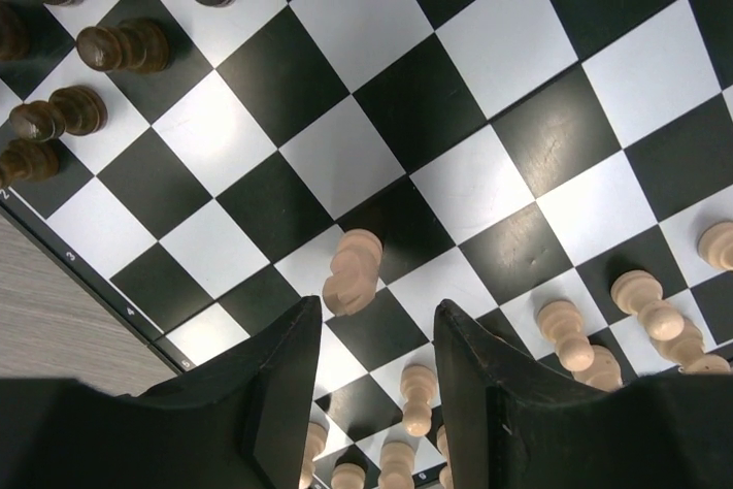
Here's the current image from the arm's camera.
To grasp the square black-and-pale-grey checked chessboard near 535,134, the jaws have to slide right.
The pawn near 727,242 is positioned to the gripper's right.
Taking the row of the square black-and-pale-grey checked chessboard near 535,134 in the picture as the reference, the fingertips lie below it.
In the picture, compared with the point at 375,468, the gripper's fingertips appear higher.
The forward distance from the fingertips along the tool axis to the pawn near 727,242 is 15 mm.
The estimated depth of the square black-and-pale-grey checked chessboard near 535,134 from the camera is 145 mm.
